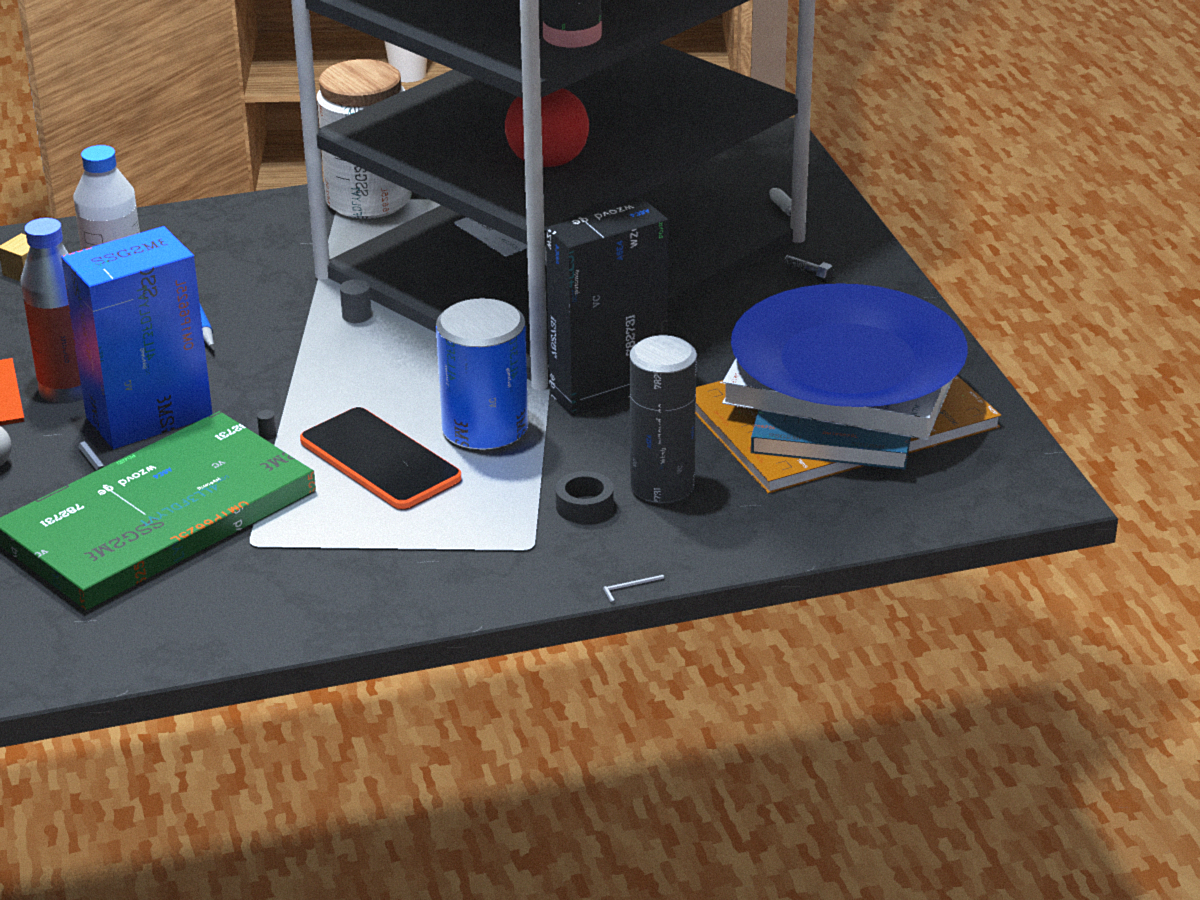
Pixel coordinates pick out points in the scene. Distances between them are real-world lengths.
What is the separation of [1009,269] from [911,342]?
1939 millimetres

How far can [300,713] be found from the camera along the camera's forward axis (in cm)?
305.3

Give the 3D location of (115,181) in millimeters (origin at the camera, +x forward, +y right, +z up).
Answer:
(2217, -444, 246)

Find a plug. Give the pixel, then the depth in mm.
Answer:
(781, 200), 2389 mm

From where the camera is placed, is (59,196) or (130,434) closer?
(130,434)

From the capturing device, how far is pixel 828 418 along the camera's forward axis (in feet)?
6.646

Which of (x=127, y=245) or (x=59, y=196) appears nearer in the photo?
(x=127, y=245)

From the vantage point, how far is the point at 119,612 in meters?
1.869

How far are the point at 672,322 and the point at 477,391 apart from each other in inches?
11.02

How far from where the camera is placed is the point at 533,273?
205.8 cm

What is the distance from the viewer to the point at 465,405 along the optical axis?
6.619ft

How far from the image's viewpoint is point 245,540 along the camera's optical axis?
1.945 meters

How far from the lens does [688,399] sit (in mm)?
1931

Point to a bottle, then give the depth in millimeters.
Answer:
(49, 313), 2065 millimeters

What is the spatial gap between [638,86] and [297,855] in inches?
41.95

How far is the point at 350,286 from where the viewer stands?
2.215 meters

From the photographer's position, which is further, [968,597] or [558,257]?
[968,597]

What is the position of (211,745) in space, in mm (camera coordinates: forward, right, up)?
(3003, -482, -367)

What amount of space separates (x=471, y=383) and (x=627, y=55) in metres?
0.310
